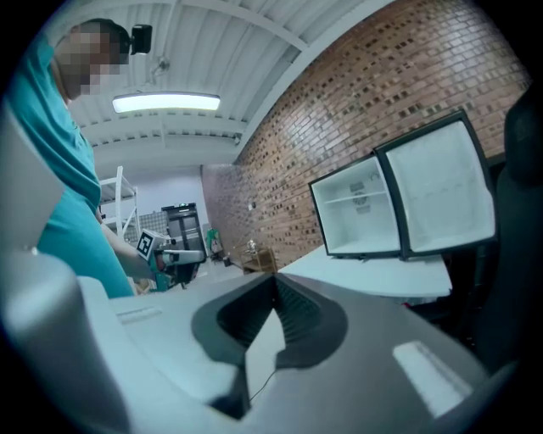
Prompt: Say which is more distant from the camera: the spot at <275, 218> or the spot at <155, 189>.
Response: the spot at <155, 189>

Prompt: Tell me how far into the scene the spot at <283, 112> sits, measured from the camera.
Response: about 3.9 ft

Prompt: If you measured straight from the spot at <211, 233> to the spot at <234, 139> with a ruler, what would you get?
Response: about 11.3 ft

